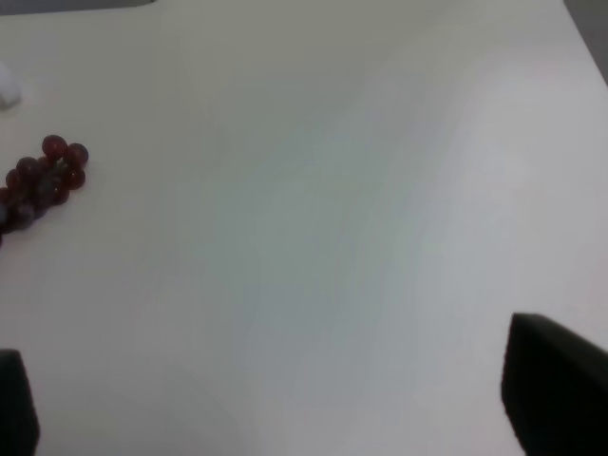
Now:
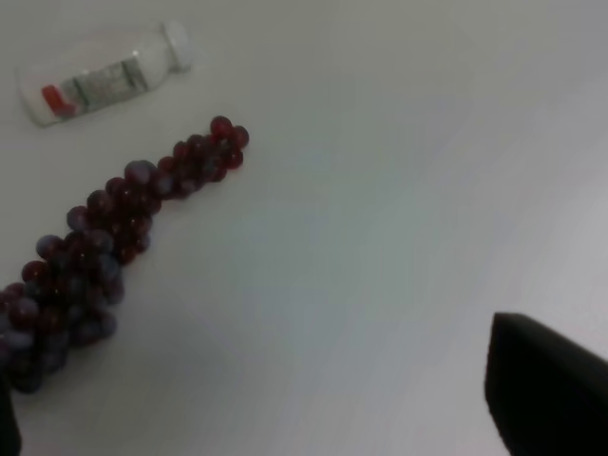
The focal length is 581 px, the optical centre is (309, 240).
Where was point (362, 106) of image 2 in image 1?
[203, 110]
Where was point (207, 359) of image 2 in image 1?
[72, 383]
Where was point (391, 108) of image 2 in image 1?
[232, 107]
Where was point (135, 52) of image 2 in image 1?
out of view
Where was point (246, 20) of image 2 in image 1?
[72, 49]
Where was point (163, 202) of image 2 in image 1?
[4, 236]
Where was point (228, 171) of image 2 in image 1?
[70, 192]
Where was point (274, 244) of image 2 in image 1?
[130, 254]
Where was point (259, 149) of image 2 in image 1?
[103, 166]
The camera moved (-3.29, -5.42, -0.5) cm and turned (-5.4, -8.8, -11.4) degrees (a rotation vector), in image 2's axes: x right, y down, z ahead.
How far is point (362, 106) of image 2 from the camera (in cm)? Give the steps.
Match in image 1: (203, 110)
Lens distortion: small
With the camera's turn undone = (203, 110) rotated by (5.4, 8.8, 11.4) degrees = (325, 43)
Parallax in y = 43 - 106 = -63 px
Pixels from centre = 43 - 240 = -197 px
Depth = (focal length · move down - pixels from centre · move ahead) / parallax = (581 · (-5.42) - (-197) · (-0.5)) / (-63) = (-3149.02 - 98.5) / (-63) = -3247.52 / (-63) = 51.5 cm
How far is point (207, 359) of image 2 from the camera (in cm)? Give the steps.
Match in image 1: (72, 383)
Lens distortion: small
With the camera's turn undone = (72, 383) rotated by (5.4, 8.8, 11.4) degrees = (156, 283)
Parallax in y = 283 - 359 = -76 px
Pixels from centre = 283 - 240 = 43 px
Depth = (focal length · move down - pixels from centre · move ahead) / parallax = (581 · (-5.42) - 43 · (-0.5)) / (-76) = (-3149.02 - (-21.5)) / (-76) = -3127.52 / (-76) = 41.2 cm
